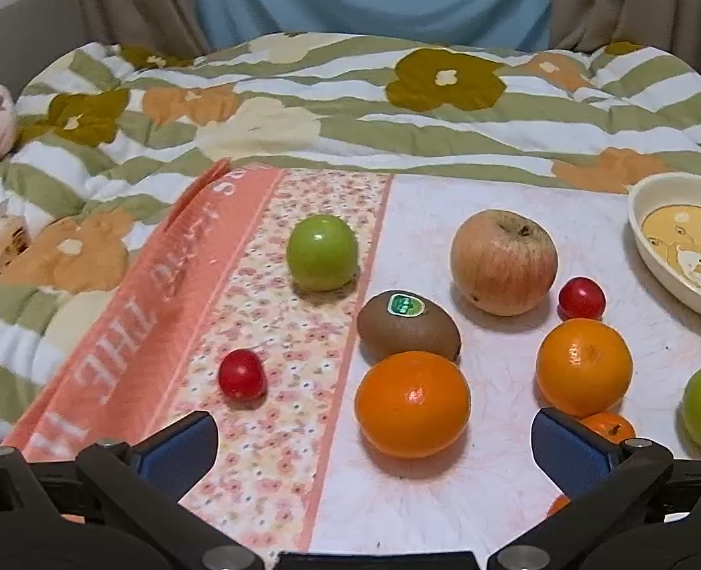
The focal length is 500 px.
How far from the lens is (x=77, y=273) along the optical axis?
702 millimetres

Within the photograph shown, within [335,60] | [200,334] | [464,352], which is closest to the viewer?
[464,352]

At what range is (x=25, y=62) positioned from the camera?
1081 millimetres

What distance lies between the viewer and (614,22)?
1.079 meters

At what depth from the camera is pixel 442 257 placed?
1.272 feet

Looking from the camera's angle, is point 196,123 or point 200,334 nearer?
point 200,334

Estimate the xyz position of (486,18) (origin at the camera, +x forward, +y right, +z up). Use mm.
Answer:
(1401, 425, 859)

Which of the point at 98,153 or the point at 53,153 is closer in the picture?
the point at 53,153

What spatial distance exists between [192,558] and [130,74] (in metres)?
1.424

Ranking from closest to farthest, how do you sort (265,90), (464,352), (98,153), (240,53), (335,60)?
(464,352) < (98,153) < (265,90) < (335,60) < (240,53)

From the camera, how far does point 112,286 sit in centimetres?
70.2

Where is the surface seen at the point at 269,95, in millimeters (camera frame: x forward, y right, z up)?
(1046, -181, 419)

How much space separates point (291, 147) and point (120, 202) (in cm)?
33.9

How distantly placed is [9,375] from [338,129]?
0.696 m

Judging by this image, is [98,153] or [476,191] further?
[98,153]

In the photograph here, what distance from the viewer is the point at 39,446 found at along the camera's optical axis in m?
0.220

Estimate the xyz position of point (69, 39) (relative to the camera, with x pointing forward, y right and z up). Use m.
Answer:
(1.273, -0.904, 0.785)

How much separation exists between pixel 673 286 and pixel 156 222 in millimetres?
775

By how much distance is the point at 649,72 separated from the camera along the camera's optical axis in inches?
39.51

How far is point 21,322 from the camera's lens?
620mm

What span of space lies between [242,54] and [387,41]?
1.461 ft

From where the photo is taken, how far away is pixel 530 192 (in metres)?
0.446

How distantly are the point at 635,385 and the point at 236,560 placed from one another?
0.300 metres
